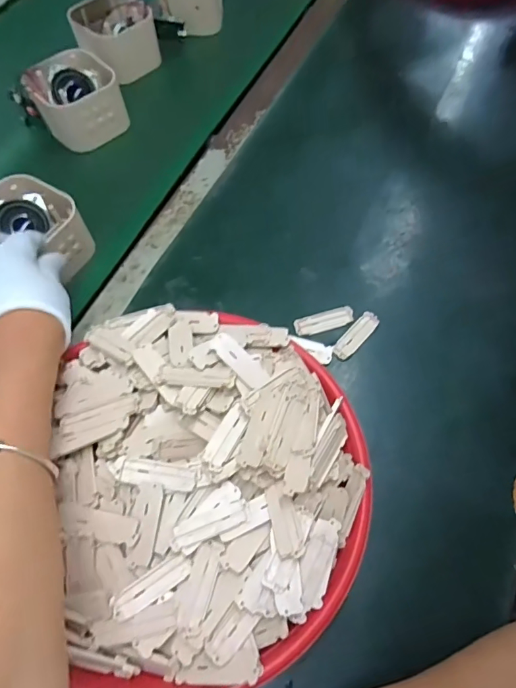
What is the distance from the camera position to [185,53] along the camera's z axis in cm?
69.5

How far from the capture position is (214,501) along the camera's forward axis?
0.333m

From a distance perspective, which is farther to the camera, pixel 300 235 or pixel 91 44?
pixel 91 44

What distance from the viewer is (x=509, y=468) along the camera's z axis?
363 mm

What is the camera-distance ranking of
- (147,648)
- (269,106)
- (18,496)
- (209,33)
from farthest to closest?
(209,33) → (269,106) → (147,648) → (18,496)

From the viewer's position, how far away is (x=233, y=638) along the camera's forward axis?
29.1 centimetres

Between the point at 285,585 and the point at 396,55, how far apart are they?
0.712 meters

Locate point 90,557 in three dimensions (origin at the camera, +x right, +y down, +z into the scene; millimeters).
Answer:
(-117, 151, 314)

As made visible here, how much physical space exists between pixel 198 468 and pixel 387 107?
52.4cm

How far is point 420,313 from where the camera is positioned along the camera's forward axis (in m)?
0.438

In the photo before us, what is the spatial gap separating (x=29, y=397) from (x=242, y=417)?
146 mm

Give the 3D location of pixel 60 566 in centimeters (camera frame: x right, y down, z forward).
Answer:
(-11.7, 13.3, 26.7)

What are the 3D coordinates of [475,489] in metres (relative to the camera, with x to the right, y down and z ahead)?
(0.184, 0.123, 0.352)

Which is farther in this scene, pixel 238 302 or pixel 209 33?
pixel 209 33

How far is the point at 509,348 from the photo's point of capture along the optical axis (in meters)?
0.415

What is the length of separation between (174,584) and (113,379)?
16.3 centimetres

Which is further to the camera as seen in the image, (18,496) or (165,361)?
(165,361)

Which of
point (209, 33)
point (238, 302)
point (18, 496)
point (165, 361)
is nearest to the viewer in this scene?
point (18, 496)

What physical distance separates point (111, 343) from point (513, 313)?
38.8cm

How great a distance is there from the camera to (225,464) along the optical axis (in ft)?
1.087

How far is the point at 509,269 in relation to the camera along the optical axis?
18.24 inches

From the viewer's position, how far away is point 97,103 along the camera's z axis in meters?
0.549

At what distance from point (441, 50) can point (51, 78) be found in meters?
0.524
